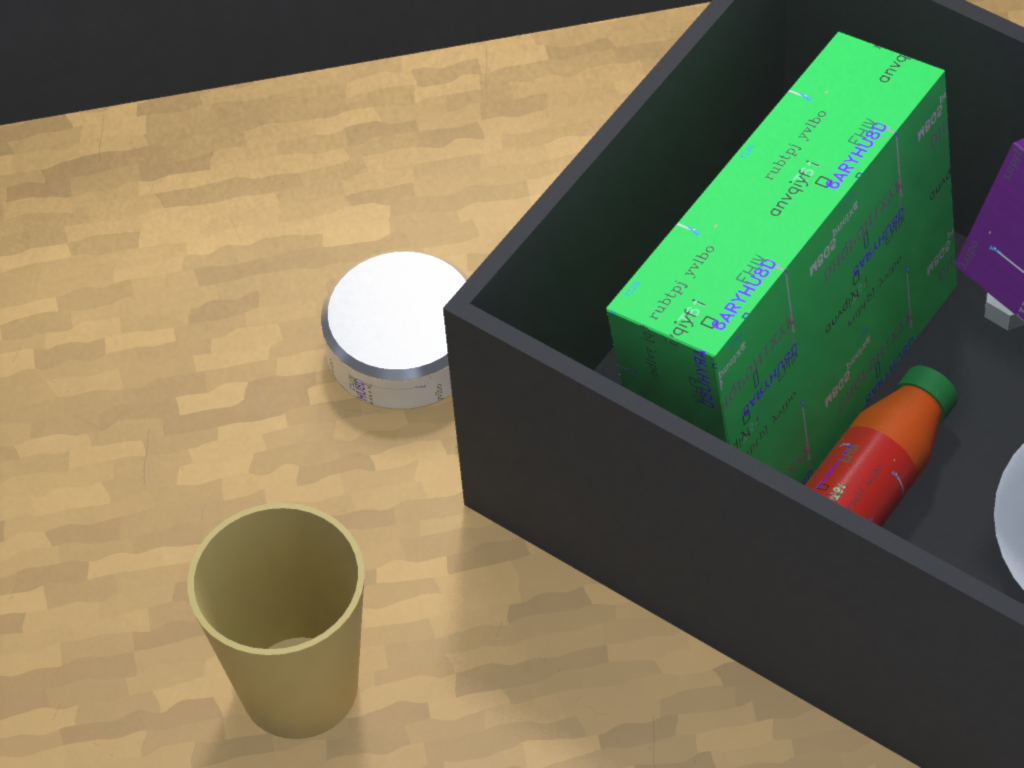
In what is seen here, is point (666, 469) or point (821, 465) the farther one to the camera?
point (821, 465)

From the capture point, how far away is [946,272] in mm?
1516

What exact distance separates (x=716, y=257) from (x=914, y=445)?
6.40 inches

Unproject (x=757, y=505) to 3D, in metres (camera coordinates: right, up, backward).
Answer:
(0.111, -0.055, -1.297)

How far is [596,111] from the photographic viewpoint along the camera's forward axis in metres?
1.632

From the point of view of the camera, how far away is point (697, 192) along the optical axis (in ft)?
5.021

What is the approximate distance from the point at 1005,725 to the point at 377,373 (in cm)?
38.5

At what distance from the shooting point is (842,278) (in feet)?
4.616

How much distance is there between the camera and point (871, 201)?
140.1 cm

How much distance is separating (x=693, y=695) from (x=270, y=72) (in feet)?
2.118

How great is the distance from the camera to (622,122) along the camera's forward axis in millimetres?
1404

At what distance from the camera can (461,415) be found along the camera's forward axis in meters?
1.411

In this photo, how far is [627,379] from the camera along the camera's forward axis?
138.4cm

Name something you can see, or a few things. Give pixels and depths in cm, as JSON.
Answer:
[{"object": "cup", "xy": [279, 604], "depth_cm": 141.5}, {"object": "can", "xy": [391, 329], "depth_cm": 150.6}]

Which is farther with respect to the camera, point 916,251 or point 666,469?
point 916,251

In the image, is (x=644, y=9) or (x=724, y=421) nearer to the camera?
(x=724, y=421)

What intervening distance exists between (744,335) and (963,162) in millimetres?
242

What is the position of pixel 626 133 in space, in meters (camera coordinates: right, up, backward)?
(0.056, 0.123, -1.409)
